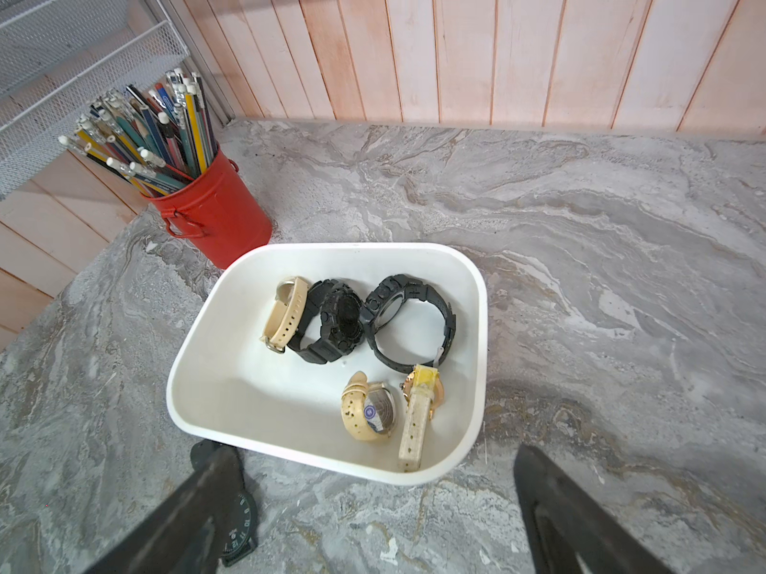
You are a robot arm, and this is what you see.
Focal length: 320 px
Q: In the left-right direction, how far is the tan-strapped watch @ <281, 324> from the fingers?
A: 0.092 m to the left
Q: How far does the hand need to go straight ahead to be even with the tan-strapped watch @ <281, 324>?
A: 0.185 m
